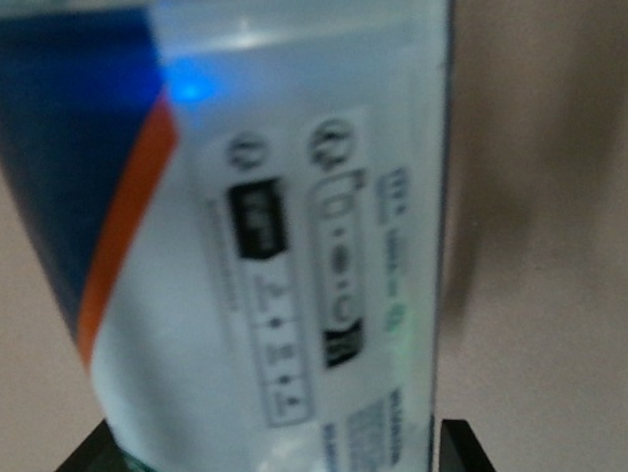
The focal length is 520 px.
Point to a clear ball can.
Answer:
(251, 262)

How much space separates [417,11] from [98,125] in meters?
0.05

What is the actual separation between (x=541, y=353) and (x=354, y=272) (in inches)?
4.30

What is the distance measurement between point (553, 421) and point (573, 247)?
7.3 cm

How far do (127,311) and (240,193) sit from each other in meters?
0.03

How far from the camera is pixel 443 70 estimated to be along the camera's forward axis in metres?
0.10

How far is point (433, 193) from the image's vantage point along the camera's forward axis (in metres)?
0.10

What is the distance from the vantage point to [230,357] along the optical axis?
81 millimetres

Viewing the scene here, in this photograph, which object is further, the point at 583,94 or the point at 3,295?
the point at 3,295

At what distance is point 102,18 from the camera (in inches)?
2.41

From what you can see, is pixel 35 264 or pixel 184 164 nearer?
pixel 184 164

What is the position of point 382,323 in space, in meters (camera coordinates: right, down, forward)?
(0.012, 0.016, 0.092)

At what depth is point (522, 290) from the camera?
0.499ft

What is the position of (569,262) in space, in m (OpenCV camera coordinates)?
(0.073, 0.008, 0.147)

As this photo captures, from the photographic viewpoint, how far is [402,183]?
87 millimetres

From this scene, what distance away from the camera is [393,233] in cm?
8.8

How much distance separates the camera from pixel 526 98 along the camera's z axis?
124 mm

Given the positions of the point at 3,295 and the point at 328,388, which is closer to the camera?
the point at 328,388
